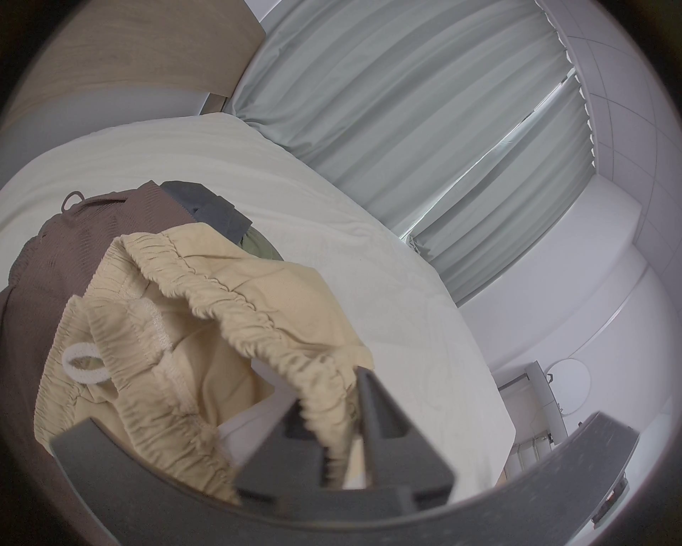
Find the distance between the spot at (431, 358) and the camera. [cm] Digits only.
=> 44.3
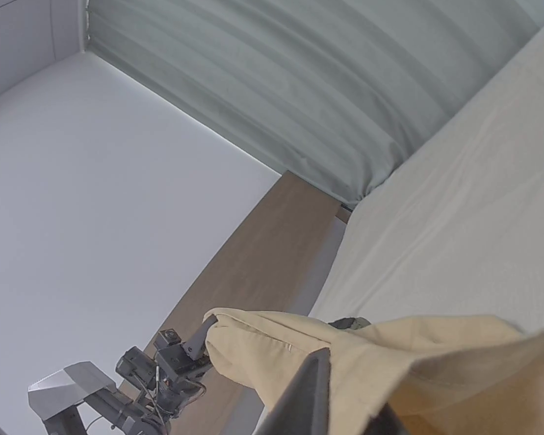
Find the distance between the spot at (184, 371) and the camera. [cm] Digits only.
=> 32.8
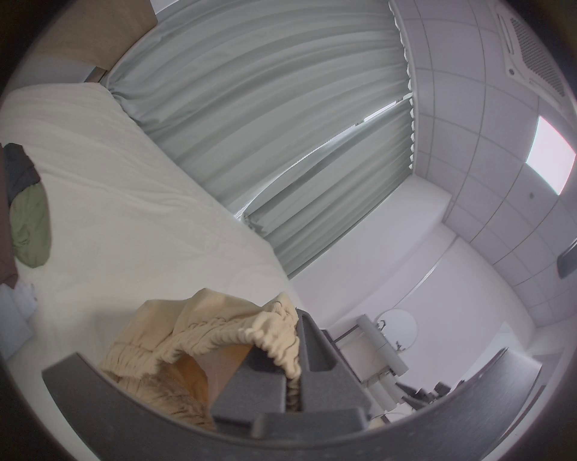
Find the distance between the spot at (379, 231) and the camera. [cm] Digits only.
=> 203.5
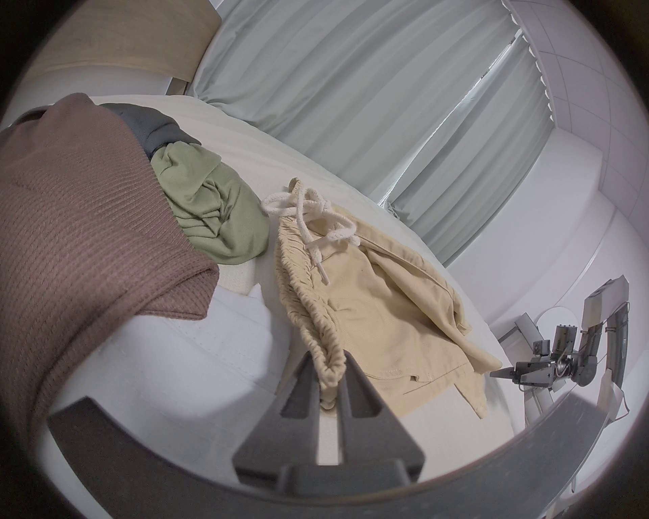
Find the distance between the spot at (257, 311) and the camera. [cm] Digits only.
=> 8.7
